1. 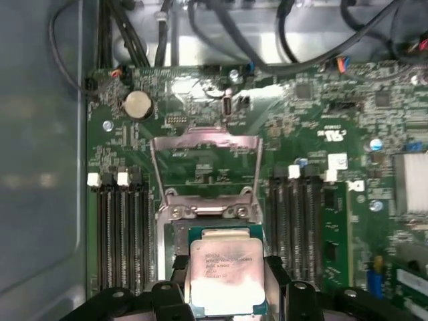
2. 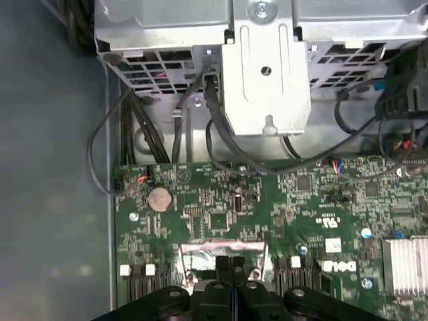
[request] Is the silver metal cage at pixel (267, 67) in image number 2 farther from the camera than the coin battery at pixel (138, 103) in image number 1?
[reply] No
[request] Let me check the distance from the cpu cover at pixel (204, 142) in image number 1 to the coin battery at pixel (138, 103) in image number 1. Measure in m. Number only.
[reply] 0.055
